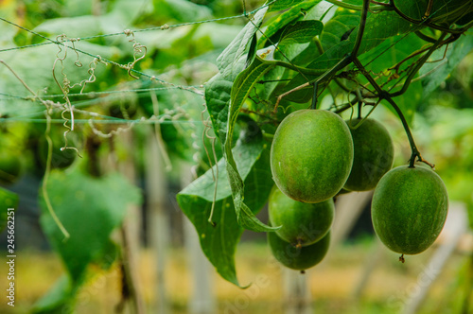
Straight-line distance, the large green leaf at column 231, row 165 to the green fruit at column 311, row 155? Answer in a sentence.
Answer: The estimated distance from the green fruit at column 311, row 155 to the large green leaf at column 231, row 165 is 2.2 in.
camera distance: the large green leaf at column 231, row 165 less than the point at column 231, row 220? Answer yes or no.
Answer: yes
Estimate how far from the lens the cluster of green fruit at column 340, row 170 is. Answer in a sentence.
Answer: The distance from the camera to the cluster of green fruit at column 340, row 170 is 19.1 in.
What is the Euclidean distance between the point at column 240, row 144 and the cluster of green fruit at column 340, row 170? Answer in a sentence.
Answer: A string stretched from the point at column 240, row 144 to the cluster of green fruit at column 340, row 170 would measure 5.3 in.
How far is the green fruit at column 311, row 155 from me, looking through this camera? Answer in a sentence.
Answer: The camera depth at the green fruit at column 311, row 155 is 19.0 in.
camera to the point at column 245, row 134 distance pls
Answer in a sentence.
Answer: From the viewpoint of this photo, the point at column 245, row 134 is 23.9 in away.
From the camera, how far is the point at column 340, row 151? Answer in a sentence.
Answer: The camera sees the point at column 340, row 151 at a depth of 19.2 in.
Straight-line distance, the point at column 340, row 151 to the point at column 231, row 220? Answer in a sentence.
Answer: Between the point at column 340, row 151 and the point at column 231, row 220, the distance is 5.7 in.
